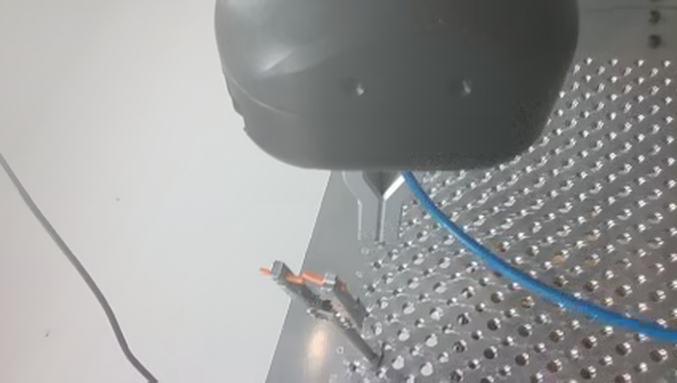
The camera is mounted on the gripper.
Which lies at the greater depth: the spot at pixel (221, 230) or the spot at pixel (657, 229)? The spot at pixel (221, 230).
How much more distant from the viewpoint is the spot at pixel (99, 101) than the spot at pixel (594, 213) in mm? ~1168 millimeters.
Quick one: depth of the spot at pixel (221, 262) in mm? ~1126 millimeters.
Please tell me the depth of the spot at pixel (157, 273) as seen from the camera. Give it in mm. ~1160 millimeters.
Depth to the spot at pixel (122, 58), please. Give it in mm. ~1592 millimeters.
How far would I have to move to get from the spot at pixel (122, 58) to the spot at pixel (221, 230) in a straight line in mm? ~810 millimeters.
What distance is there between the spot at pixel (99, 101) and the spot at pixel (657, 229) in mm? ~1579 millimeters.
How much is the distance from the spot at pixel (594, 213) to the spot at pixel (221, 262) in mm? ~907 millimeters.
